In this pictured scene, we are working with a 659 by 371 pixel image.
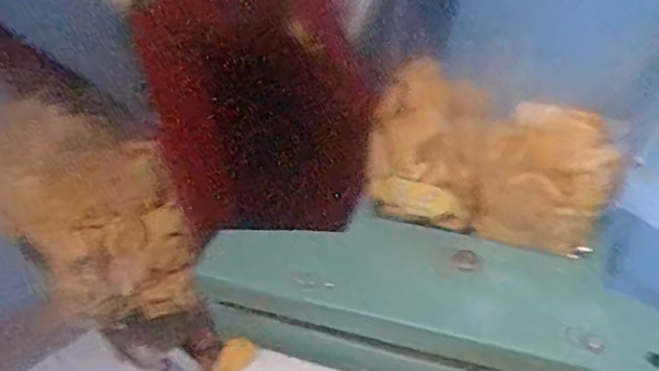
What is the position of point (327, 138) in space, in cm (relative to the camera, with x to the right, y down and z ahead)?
(-0.2, -7.1, 95.9)

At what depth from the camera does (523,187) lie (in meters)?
0.484

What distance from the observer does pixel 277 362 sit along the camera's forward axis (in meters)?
0.570

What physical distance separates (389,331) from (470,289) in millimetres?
74

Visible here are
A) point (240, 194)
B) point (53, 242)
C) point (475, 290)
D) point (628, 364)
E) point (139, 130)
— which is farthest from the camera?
point (240, 194)

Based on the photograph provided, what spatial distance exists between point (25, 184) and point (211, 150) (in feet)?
0.846

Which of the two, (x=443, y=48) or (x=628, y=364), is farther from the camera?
(x=443, y=48)

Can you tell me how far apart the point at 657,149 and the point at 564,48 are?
7.94 inches

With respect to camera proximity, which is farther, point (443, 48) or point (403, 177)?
point (443, 48)

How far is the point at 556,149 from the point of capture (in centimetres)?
46.8

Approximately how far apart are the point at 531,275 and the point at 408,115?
0.168 m

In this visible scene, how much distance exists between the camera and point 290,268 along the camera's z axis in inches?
22.02

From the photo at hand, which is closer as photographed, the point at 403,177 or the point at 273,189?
the point at 403,177

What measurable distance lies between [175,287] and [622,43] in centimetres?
72.1

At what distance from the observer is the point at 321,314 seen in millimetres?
537

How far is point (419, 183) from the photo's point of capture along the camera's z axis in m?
0.533

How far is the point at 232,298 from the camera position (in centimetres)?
56.2

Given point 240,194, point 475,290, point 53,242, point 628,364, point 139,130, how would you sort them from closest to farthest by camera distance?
1. point 628,364
2. point 475,290
3. point 53,242
4. point 139,130
5. point 240,194

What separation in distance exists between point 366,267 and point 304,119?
0.426m

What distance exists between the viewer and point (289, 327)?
1.844 feet

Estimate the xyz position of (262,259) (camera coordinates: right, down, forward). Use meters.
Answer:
(-0.059, 0.066, 0.566)

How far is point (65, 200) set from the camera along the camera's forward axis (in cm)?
88.1

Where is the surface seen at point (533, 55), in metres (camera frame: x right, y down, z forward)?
(0.314, -0.200, 0.958)
